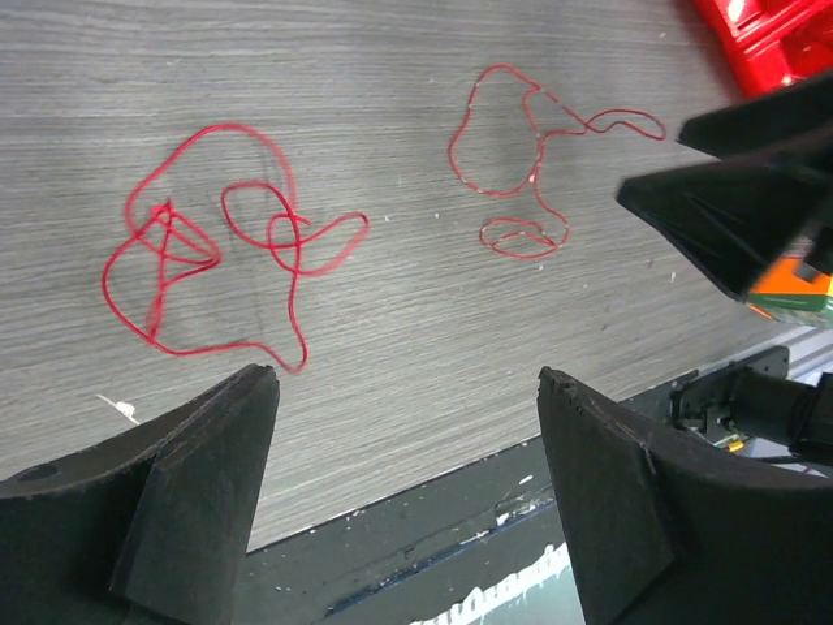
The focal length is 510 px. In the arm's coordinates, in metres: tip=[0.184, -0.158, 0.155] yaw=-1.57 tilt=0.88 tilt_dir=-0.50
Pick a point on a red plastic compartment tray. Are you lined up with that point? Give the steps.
Red plastic compartment tray: pixel (776, 42)
Where the gripper would land if it went straight down: (272, 317)
Error right in the image ~ 0.374 m
Error up in the image ~ 0.194 m
Image right, in the arm's axes = (cos(yaw), sin(yaw)) = (cos(-1.57), sin(-1.57)) = (0.001, -1.000)
Image up, in the arm's axes = (-sin(yaw), cos(yaw)) = (1.000, 0.001)
Move = error right * image right + error up * image up = 0.374 * (0.001, -1.000) + 0.194 * (1.000, 0.001) = (0.194, -0.374) m
Target = tip + move = (0.184, -0.158) + (0.194, -0.374) = (0.378, -0.532) m
Distance to move = sqrt(0.194**2 + (-0.374)**2) = 0.421 m
Lined up (within 0.02 m)? 0.421 >= 0.02, so no
